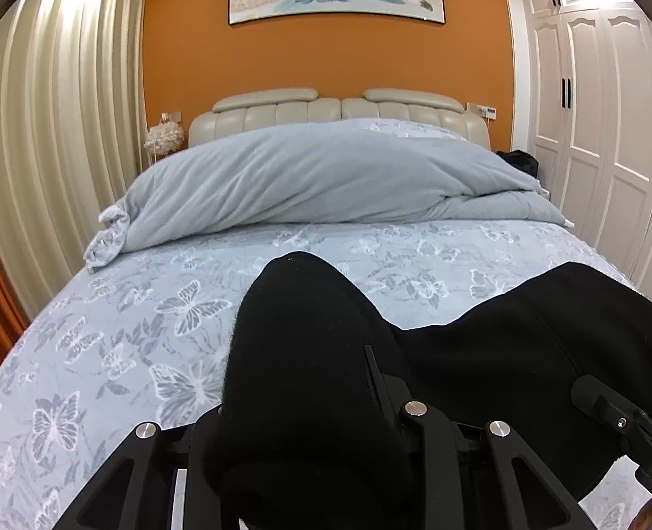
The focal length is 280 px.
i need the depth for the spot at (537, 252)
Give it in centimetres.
63.4 centimetres
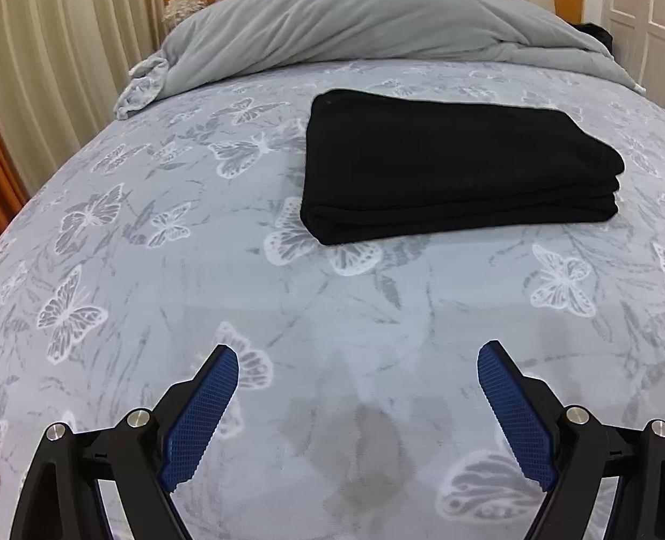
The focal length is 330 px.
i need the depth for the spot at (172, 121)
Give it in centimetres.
58.7 centimetres
